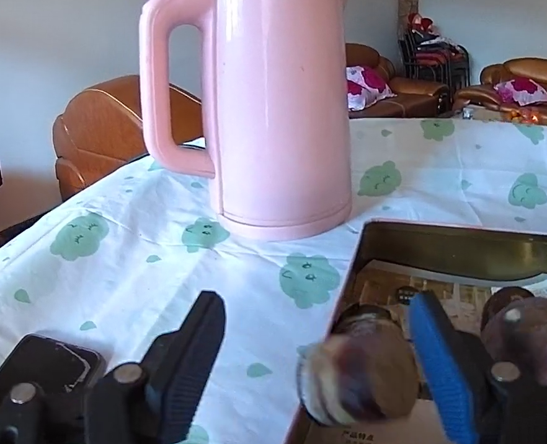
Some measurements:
So how far away from us is the pink kettle at <280, 107> in this picture? Round it.
=> ~29 cm
So how far away from us is the tin at <457, 240> in this picture? Round it.
=> ~24 cm
So how far away from us is the table at <128, 249> in this picture? Round it.
=> ~32 cm
So how far away from us is the surface at <404, 431> in this picture? Round it.
=> ~15 cm
So how far away from us is the surface at <93, 12> in this picture? Round it.
=> ~185 cm
So how far away from us is the surface at <466, 373> in this picture? Round it.
=> ~7 cm
Give me the depth of the surface at <47, 52>. Round it.
=> ~175 cm
Depth of the surface at <530, 212> from the viewer? Round it.
=> ~33 cm
